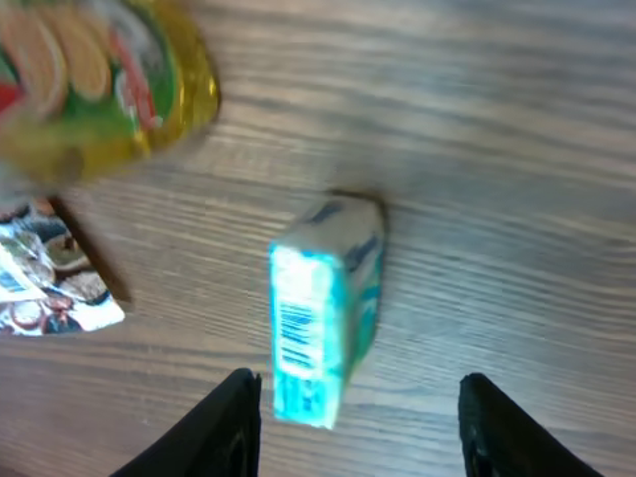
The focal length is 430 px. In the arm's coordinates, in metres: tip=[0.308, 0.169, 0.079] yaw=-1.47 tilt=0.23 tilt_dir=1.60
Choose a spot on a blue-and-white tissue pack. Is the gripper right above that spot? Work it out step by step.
Blue-and-white tissue pack: pixel (326, 253)
Going straight down, the gripper lands at: (421, 237)
Error right in the picture ~ -0.023 m
Error up in the picture ~ 0.013 m (measured parallel to the ground, though from here the point appears below the landing spot)
Picture right, in the arm's axes = (cos(yaw), sin(yaw)) = (cos(-1.47), sin(-1.47)) = (0.101, -0.995)
Picture up, in the arm's axes = (-sin(yaw), cos(yaw)) = (0.995, 0.101)
Move = error right * picture right + error up * picture up = -0.023 * (0.101, -0.995) + 0.013 * (0.995, 0.101) = (0.011, 0.024) m
New position = tip + move = (0.308, 0.169) + (0.011, 0.024) = (0.319, 0.193) m
Length of the move = sqrt(0.011**2 + 0.024**2) = 0.026 m
Lined up (within 0.02 m)? 0.026 >= 0.02, so no
